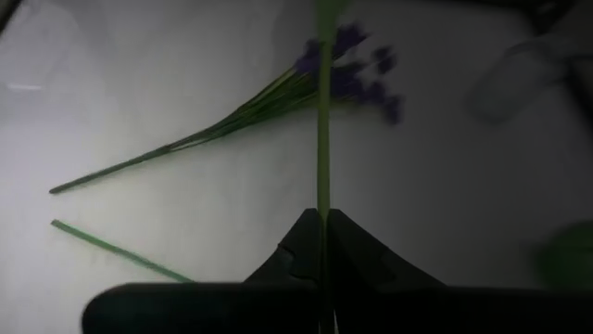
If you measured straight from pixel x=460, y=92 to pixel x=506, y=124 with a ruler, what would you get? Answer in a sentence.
The 3D distance between pixel x=460, y=92 and pixel x=506, y=124 comes to 71 mm.
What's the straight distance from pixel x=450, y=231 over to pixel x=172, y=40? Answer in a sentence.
Pixel x=450, y=231 and pixel x=172, y=40 sit about 374 mm from each other.
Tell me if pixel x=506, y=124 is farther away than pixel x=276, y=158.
Yes.
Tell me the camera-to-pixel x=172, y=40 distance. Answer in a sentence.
The z-distance from the camera to pixel x=172, y=40 is 351 mm.
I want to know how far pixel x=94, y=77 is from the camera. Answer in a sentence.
Measured from the camera, pixel x=94, y=77 is 310 mm away.
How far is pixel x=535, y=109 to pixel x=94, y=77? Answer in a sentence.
The distance from pixel x=535, y=109 to pixel x=94, y=77 is 546 mm.
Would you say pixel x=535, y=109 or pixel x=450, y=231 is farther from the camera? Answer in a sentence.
Comparing pixel x=450, y=231 and pixel x=535, y=109, the more distant object is pixel x=535, y=109.
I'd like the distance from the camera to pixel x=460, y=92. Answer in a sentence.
Relative to the camera, pixel x=460, y=92 sits at a depth of 396 mm.
